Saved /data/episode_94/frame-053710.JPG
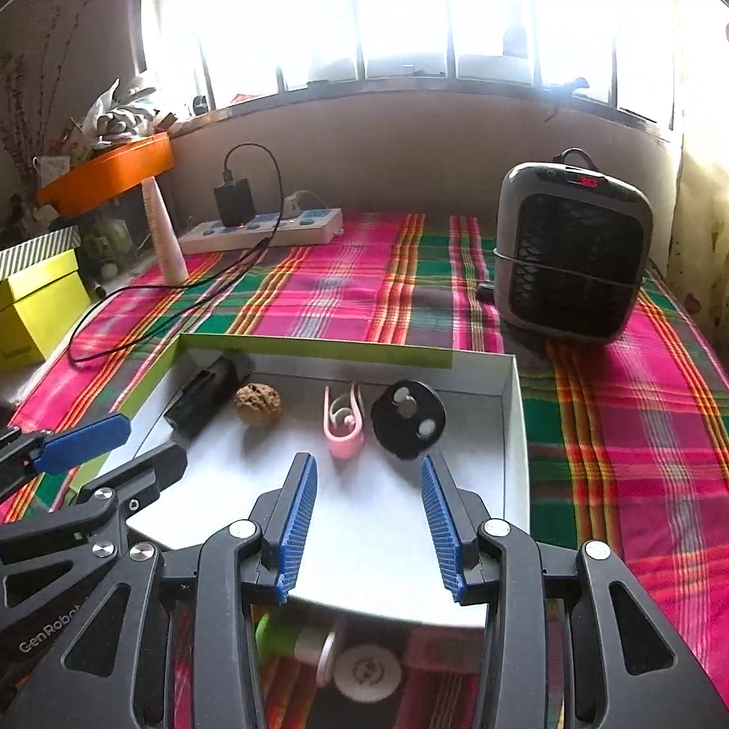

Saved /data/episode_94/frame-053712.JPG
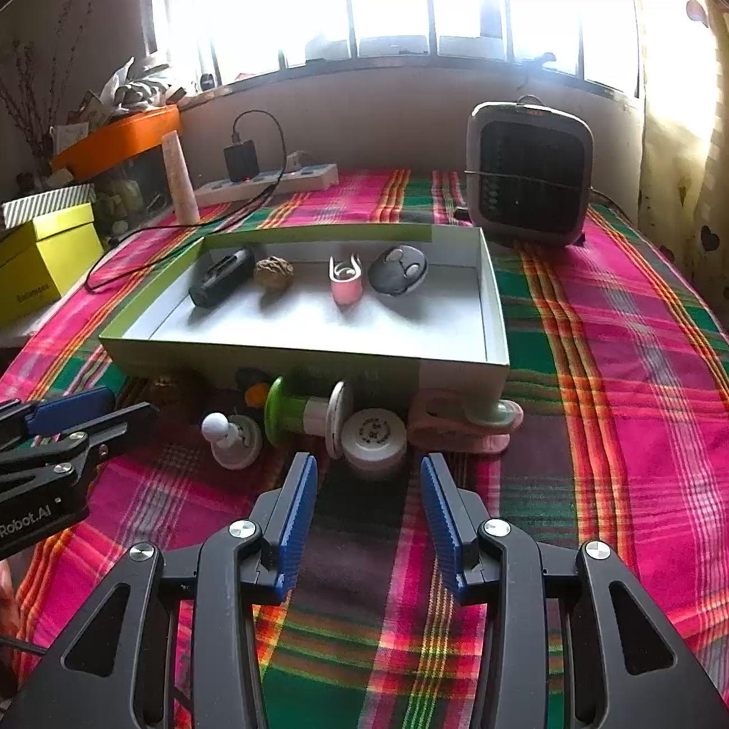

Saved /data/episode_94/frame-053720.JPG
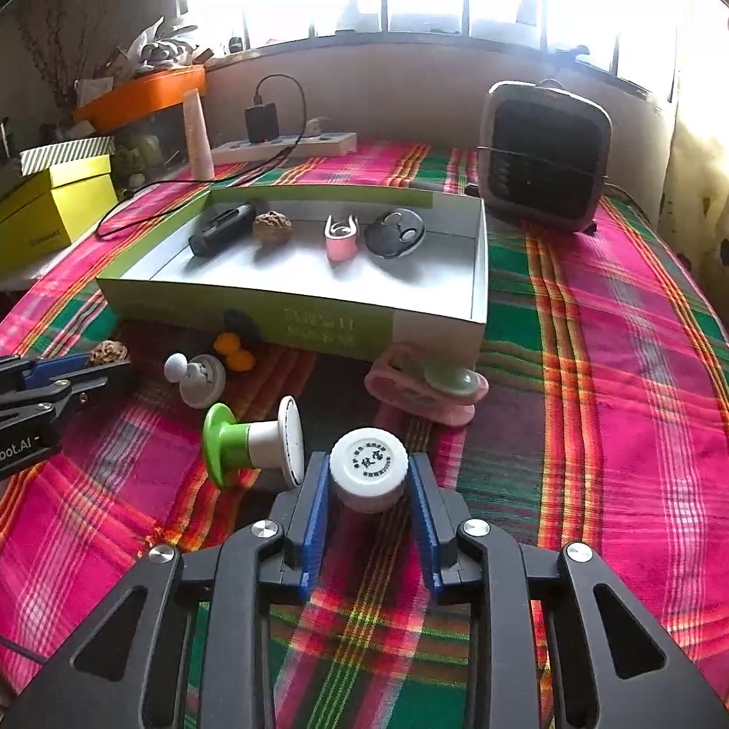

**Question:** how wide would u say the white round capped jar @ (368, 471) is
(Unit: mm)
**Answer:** 26 millimeters.

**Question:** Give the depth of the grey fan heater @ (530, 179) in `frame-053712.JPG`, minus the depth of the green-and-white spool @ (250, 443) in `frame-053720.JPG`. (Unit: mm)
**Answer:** 124 millimeters.

